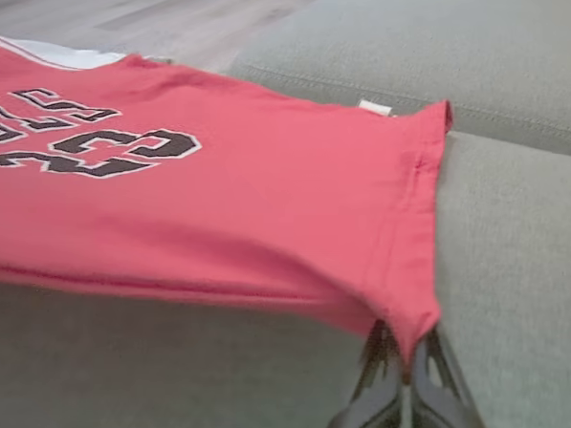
pixel (479,360) observed depth = 173 millimeters
camera proximity pixel (444,217) vs pixel (532,169) = pixel (444,217)
farthest of pixel (22,14) and pixel (115,348) = pixel (22,14)
pixel (121,388) distance to camera = 177 millimeters
pixel (479,360)–pixel (444,217) distance = 97 millimeters
depth at pixel (252,418) = 162 millimeters
